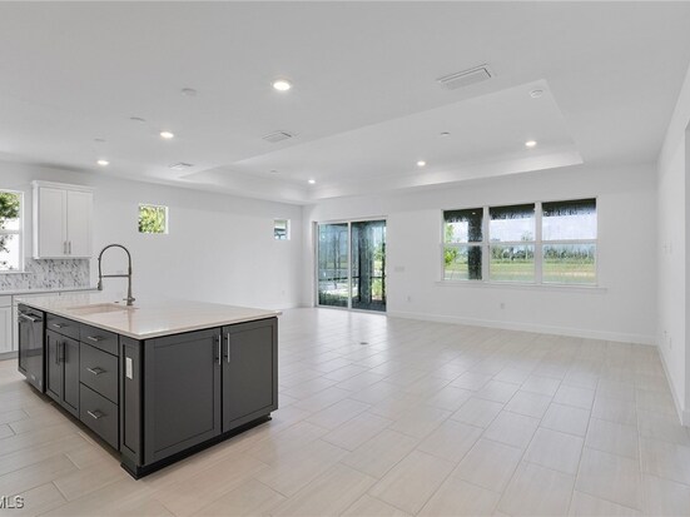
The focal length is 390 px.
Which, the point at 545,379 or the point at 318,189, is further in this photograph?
the point at 318,189

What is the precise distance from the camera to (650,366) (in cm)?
460

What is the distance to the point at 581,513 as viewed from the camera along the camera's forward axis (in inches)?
79.2

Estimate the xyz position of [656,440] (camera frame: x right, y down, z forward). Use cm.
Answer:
(222, 129, 281)

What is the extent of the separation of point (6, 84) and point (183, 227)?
177 inches

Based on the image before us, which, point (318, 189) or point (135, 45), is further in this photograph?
point (318, 189)

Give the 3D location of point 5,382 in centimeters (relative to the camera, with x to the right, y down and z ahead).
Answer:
(-355, 130, 405)

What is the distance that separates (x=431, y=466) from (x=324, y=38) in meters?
2.76

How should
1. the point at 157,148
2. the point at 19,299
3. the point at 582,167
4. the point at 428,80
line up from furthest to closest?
the point at 582,167 > the point at 157,148 > the point at 19,299 > the point at 428,80

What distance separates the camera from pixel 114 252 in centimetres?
646

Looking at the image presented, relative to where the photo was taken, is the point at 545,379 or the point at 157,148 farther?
the point at 157,148

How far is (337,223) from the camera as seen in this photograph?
376 inches

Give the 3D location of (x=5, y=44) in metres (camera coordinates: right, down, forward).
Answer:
(-2.17, -1.37, 2.48)

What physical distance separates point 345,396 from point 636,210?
5.10 meters

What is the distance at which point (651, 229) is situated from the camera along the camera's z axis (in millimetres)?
5621

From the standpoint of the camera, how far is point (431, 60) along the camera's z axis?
2695 mm

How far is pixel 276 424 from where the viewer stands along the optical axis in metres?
3.04

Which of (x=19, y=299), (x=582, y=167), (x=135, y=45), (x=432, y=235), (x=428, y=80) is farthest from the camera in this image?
(x=432, y=235)

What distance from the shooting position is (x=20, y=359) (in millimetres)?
3993

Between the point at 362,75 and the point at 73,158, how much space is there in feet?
14.8

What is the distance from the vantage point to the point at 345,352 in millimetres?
5324

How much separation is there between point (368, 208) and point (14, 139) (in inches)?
243

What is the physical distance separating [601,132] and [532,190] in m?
2.47
